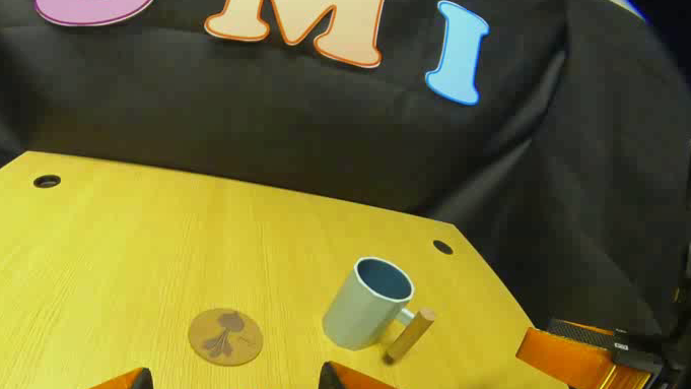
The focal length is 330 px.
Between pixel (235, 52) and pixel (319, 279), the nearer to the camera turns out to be pixel (319, 279).
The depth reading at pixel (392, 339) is 39cm.
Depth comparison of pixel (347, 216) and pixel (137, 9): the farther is pixel (347, 216).
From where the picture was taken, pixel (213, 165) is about 65cm away.
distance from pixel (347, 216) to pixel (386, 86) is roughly 34cm
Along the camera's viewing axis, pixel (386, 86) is 69cm out.
